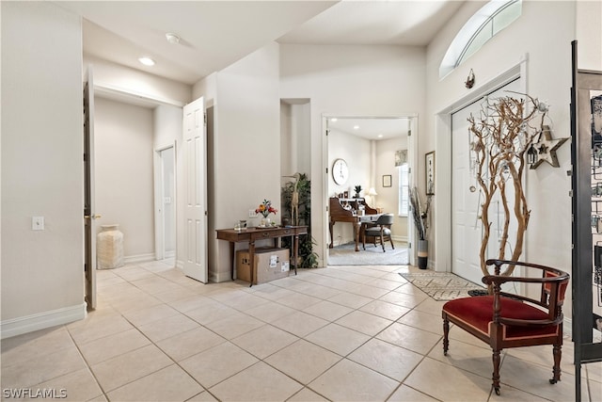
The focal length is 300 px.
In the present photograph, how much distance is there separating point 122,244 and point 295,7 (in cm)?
466

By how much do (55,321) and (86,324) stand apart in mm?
265

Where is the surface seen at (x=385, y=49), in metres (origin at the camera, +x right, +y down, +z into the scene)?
(1.42, -2.55, 4.98)

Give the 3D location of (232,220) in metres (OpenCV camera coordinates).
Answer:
(-0.99, 0.29, 4.30)

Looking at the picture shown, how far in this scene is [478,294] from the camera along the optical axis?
3482 millimetres

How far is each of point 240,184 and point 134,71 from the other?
82.8 inches

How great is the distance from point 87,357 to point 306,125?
4.28 metres

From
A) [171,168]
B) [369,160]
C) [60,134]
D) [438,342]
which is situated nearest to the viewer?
[438,342]

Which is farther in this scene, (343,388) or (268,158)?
(268,158)

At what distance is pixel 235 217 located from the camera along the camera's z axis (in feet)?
14.2

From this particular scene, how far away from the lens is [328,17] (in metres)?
4.21

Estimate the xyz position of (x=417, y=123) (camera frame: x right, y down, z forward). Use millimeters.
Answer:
(1940, -1288, 4941)

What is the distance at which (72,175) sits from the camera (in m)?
2.83

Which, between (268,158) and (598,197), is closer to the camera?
(598,197)

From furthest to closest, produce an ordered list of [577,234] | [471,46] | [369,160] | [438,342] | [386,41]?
[369,160] > [386,41] > [471,46] > [438,342] > [577,234]

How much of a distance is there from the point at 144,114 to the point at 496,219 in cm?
597

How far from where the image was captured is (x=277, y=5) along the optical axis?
2.66 metres

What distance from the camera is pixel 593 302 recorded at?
1882 millimetres

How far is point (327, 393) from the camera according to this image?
174cm

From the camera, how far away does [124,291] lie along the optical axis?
369cm

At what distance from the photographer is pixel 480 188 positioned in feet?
12.8

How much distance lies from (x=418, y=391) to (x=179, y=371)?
4.99 ft
